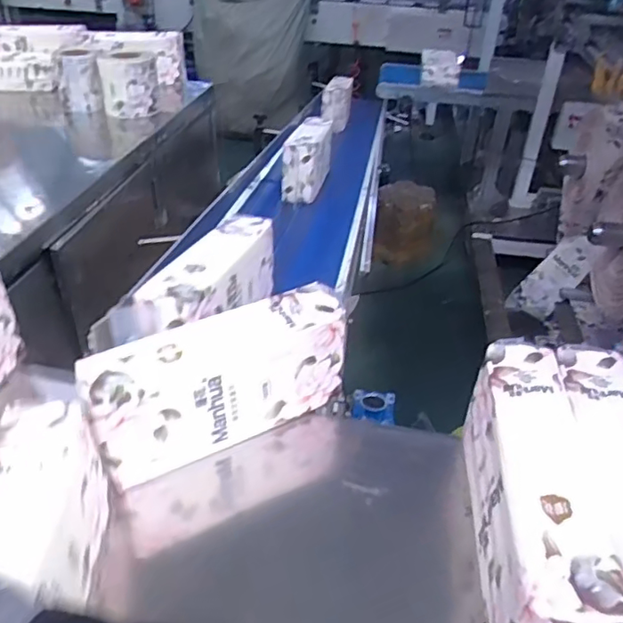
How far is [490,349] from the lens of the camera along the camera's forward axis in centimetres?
74.1

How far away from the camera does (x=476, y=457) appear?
0.73 m

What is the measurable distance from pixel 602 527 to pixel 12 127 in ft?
6.53

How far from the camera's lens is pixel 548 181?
8.170ft

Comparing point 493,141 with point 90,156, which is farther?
point 493,141

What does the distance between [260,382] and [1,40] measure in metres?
1.75

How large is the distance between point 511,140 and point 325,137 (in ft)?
4.13

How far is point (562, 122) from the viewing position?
2.32 meters

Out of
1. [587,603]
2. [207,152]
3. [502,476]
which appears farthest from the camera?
[207,152]

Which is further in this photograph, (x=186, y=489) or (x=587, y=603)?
(x=186, y=489)

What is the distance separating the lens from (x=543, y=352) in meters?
0.73

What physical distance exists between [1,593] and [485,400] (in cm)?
52.6

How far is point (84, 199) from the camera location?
4.422 feet

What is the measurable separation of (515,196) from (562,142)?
0.922 ft

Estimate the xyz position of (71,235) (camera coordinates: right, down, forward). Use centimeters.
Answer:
(-53.6, -17.0, 132.3)

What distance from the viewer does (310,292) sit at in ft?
2.65

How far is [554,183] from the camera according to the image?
2441 millimetres

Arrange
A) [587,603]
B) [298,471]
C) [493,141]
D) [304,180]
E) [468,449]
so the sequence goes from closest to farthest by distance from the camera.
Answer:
[587,603]
[468,449]
[298,471]
[304,180]
[493,141]

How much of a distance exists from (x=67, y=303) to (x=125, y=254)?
0.815 ft

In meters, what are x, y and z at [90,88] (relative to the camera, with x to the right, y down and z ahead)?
(-0.640, -0.645, 1.715)

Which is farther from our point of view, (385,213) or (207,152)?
(385,213)

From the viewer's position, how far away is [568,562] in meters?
0.52

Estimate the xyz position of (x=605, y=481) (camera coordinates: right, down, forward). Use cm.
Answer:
(29.2, 16.8, 58.8)
